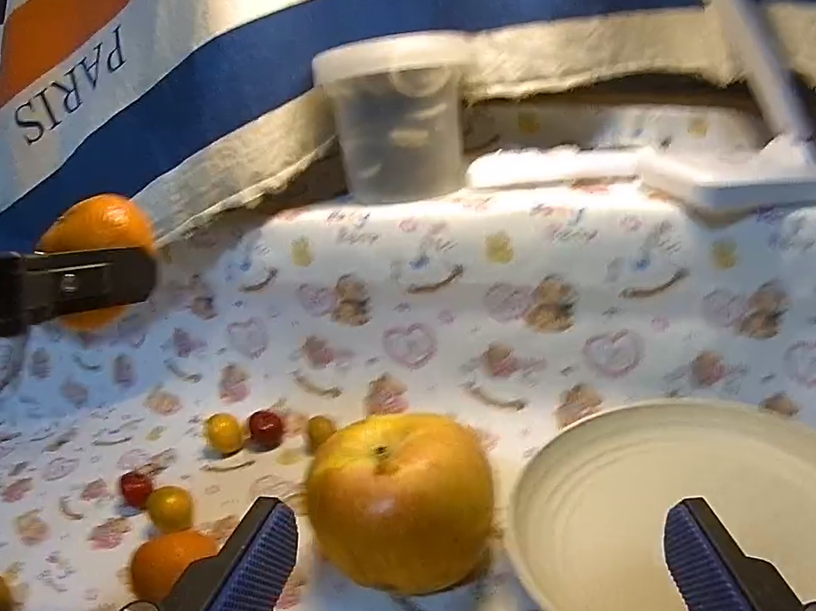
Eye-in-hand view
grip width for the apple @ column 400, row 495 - 78 millimeters
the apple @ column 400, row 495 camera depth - 201 millimeters
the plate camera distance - 279 millimeters
